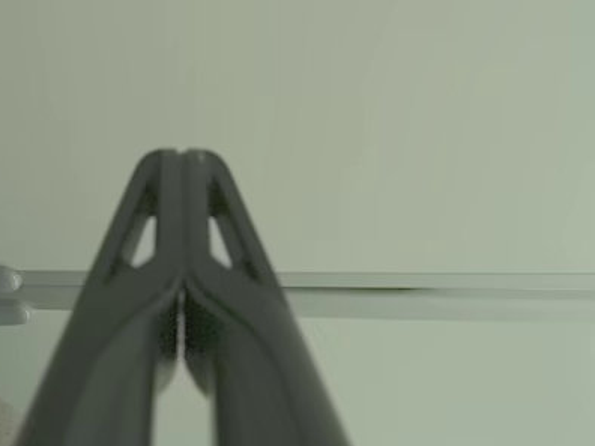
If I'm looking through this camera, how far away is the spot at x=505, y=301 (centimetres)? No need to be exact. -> Roughly 88 centimetres.
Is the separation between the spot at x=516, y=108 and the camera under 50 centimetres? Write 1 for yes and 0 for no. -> 0
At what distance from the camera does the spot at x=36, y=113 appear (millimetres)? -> I'd say 666 millimetres.
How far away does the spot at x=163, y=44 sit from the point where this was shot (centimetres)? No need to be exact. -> I'd estimate 62 centimetres.
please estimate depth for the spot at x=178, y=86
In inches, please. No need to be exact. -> 26 inches, roughly.
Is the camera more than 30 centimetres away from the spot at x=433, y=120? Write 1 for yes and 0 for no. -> 1
